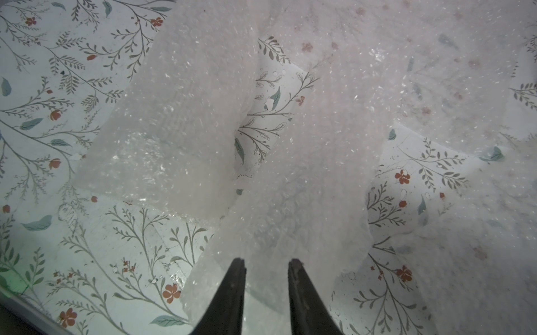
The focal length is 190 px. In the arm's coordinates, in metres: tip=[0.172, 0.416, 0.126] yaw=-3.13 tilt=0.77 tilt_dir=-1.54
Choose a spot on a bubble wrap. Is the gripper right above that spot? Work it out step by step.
Bubble wrap: pixel (161, 156)
Where the gripper would land: (268, 249)
Error right in the picture ~ -0.068 m
Error up in the picture ~ 0.060 m
Picture right, in the arm's axes = (cos(yaw), sin(yaw)) = (cos(-3.13), sin(-3.13)) = (-1.000, -0.012)
Picture up, in the arm's axes = (-sin(yaw), cos(yaw)) = (0.012, -1.000)
Move = error right * picture right + error up * picture up = -0.068 * (-1.000, -0.012) + 0.060 * (0.012, -1.000) = (0.069, -0.059) m
Target = tip + move = (0.172, 0.416) + (0.069, -0.059) = (0.241, 0.357) m
Length of the move = sqrt(0.069**2 + (-0.059)**2) = 0.091 m
Lined up (within 0.02 m)? 0.091 >= 0.02, so no
